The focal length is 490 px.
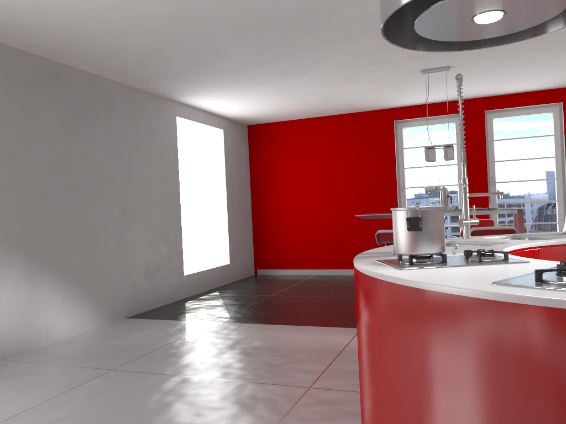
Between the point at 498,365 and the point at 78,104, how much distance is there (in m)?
4.69

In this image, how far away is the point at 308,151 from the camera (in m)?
8.11

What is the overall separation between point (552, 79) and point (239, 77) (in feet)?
13.2

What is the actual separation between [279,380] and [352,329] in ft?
4.57

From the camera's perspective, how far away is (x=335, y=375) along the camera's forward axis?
320 centimetres

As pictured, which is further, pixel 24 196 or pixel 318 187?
pixel 318 187

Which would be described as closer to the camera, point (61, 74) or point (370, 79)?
point (61, 74)

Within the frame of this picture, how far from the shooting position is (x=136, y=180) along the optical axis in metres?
5.62

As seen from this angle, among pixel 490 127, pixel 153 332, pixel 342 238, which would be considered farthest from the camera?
pixel 342 238

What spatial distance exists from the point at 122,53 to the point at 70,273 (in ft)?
6.92

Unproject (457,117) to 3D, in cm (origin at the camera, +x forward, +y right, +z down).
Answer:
(736, 263, -142)

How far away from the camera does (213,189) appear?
7.75m

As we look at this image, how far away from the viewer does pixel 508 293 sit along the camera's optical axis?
1.12m

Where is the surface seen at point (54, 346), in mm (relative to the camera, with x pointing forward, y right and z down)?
(4293, -1997, 1179)

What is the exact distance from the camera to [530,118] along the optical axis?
702 centimetres

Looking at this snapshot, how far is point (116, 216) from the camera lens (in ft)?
17.4

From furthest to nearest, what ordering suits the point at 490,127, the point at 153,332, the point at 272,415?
the point at 490,127 > the point at 153,332 > the point at 272,415

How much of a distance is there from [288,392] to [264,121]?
231 inches

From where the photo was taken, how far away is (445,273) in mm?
1481

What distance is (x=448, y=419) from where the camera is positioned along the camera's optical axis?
1279mm

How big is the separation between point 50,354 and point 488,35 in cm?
396

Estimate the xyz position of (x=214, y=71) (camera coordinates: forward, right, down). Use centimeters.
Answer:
(519, -73, -149)

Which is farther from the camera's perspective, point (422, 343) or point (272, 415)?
point (272, 415)
